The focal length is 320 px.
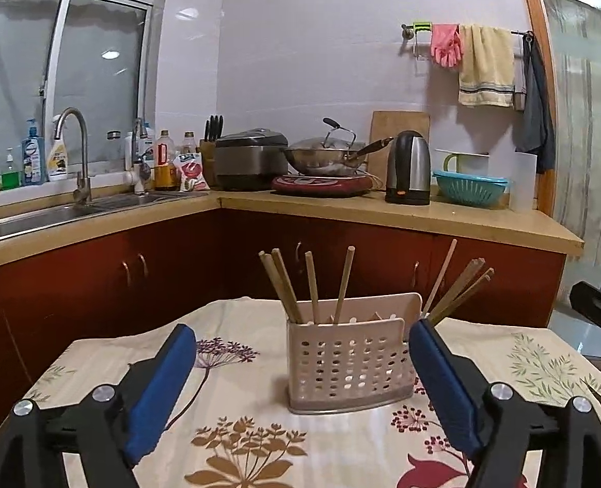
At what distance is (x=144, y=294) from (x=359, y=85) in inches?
47.67

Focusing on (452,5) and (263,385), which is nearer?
(263,385)

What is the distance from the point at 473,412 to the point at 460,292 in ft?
0.90

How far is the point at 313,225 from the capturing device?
926 millimetres

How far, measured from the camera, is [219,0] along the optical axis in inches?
58.88

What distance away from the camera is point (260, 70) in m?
1.51

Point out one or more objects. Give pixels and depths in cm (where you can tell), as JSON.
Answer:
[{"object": "wok", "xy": [326, 157], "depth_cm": 106.8}, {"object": "pale perforated plastic utensil holder", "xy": [347, 367], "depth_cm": 36.4}, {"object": "kettle", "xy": [408, 175], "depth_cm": 89.7}, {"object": "L-shaped kitchen counter", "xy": [403, 211], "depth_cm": 82.1}, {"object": "teal colander", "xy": [470, 188], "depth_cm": 92.3}, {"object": "sink", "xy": [57, 214]}]

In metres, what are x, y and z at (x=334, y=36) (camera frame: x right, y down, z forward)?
(0.161, -0.994, 1.277)

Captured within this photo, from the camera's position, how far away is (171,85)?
4.582 ft

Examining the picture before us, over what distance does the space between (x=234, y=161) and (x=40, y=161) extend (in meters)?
0.81

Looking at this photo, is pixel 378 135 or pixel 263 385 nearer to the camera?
pixel 263 385

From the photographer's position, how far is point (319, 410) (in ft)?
1.25

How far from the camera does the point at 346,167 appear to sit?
1.10m

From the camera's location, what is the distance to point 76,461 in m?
0.24

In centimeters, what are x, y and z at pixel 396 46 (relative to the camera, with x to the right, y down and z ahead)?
(42.3, -87.6, 115.5)

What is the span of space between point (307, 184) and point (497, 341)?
28.91 inches

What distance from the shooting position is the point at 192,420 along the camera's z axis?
1.166 feet

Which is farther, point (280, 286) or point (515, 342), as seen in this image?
point (515, 342)
